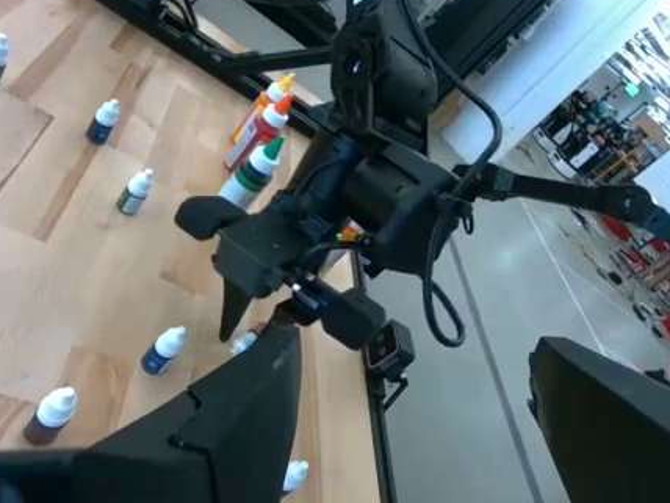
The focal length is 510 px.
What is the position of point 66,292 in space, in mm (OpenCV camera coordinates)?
(-191, 30, 377)

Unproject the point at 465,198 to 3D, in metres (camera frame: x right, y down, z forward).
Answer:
(0.091, -0.037, 0.346)

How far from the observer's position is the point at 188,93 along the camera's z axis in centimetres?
65.5

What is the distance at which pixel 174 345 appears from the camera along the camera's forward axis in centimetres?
36.5

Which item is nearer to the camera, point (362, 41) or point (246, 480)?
point (246, 480)

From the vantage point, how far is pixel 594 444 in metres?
0.077

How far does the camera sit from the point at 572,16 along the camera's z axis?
328.1 centimetres

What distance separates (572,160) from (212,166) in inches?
190.27

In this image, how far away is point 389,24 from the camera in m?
0.337

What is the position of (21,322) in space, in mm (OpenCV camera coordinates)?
(-203, 46, 343)

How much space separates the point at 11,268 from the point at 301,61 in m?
0.527

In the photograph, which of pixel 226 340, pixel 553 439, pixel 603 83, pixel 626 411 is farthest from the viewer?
pixel 603 83

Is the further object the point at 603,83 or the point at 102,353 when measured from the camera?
the point at 603,83

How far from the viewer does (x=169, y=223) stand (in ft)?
1.584

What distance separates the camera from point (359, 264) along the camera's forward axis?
0.621m

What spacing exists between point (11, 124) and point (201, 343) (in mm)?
250

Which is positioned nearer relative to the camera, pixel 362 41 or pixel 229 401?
pixel 229 401

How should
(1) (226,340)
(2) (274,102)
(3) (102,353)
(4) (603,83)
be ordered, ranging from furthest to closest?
1. (4) (603,83)
2. (2) (274,102)
3. (1) (226,340)
4. (3) (102,353)

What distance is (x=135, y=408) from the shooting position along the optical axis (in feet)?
1.141

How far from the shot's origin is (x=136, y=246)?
1.450 feet

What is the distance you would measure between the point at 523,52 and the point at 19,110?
361.6 centimetres

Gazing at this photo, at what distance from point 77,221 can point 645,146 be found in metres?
5.001

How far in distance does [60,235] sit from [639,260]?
4.989m
